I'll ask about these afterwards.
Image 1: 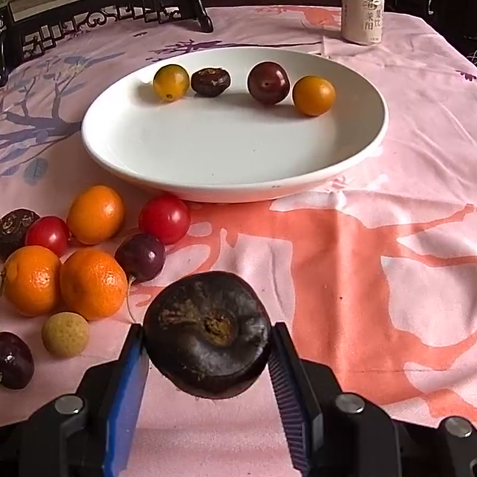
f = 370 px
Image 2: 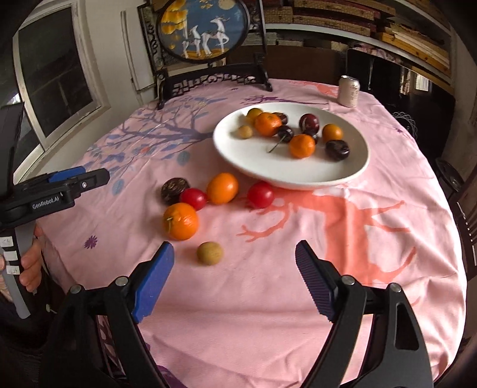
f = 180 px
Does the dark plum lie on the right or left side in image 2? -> right
